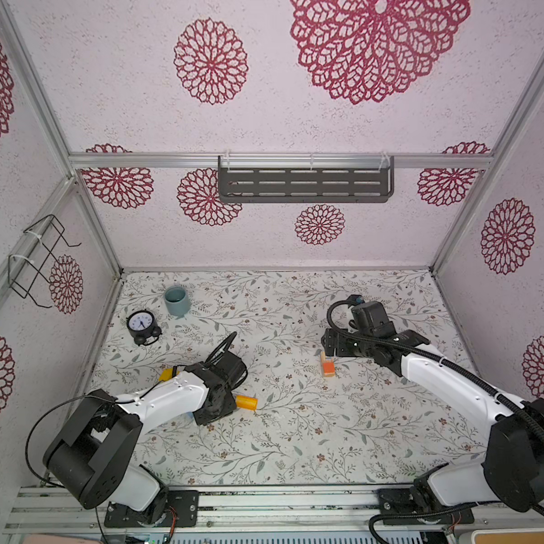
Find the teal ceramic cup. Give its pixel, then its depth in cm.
(177, 298), 110.5 cm
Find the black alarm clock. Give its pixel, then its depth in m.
(142, 324), 1.049 m
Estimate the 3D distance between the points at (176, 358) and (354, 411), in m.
0.530
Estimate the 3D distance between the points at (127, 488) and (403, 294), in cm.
100.2
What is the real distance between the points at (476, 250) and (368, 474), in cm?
76.6
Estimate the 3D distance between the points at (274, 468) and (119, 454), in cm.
47.6
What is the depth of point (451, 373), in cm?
53.0
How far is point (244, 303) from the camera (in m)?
1.139
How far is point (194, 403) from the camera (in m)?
0.610
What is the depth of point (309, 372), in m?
0.977
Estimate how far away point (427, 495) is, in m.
0.663
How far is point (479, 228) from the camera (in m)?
1.061
